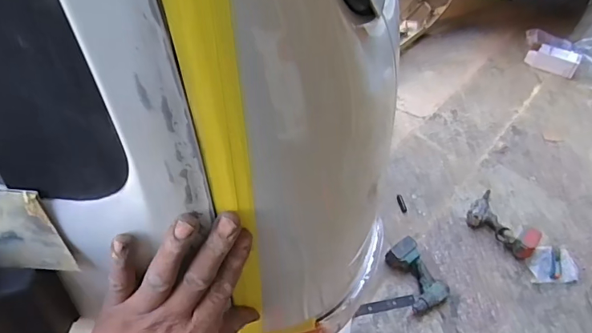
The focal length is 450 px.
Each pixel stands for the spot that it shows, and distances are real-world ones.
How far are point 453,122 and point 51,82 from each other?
2.19 meters

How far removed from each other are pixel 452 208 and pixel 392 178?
0.27 meters

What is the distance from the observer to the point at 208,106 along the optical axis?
0.25 metres

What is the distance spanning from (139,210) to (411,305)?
143.1cm

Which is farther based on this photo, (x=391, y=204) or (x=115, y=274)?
(x=391, y=204)

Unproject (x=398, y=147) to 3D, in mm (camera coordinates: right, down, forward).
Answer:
(462, -86, 2046)

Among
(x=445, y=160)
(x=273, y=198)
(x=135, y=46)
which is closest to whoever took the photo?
(x=135, y=46)

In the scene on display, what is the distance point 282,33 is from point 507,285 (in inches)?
64.82

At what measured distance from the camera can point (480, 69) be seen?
248.3 centimetres

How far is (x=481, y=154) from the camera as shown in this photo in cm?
207.0

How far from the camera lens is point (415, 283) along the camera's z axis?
1.61 m

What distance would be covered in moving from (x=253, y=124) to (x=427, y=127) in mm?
1970

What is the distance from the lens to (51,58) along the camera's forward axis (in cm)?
22.3

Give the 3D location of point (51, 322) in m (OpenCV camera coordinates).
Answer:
(-0.202, 0.129, 0.370)

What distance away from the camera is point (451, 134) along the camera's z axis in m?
2.16

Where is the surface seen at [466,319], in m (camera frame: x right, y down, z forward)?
(0.576, 0.519, 1.557)

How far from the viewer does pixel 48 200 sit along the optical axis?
0.979 feet

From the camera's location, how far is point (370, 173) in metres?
0.49

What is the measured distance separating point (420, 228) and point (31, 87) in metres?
1.70

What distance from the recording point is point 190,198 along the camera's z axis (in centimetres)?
29.7

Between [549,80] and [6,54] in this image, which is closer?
[6,54]

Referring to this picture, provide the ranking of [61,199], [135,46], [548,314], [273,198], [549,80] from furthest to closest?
[549,80]
[548,314]
[273,198]
[61,199]
[135,46]

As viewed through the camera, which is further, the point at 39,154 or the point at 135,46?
the point at 39,154
